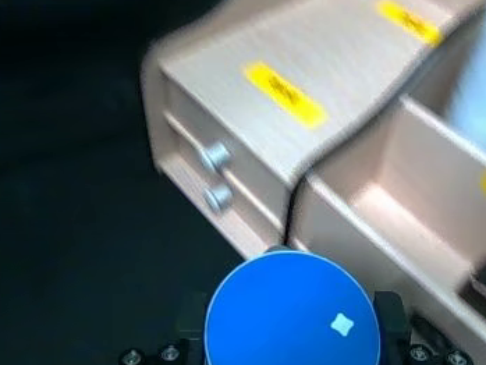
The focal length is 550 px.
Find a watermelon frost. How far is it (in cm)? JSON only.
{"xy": [291, 335], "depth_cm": 14.8}
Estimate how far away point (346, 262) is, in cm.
23.9
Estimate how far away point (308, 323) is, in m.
0.150
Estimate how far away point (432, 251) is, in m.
0.265
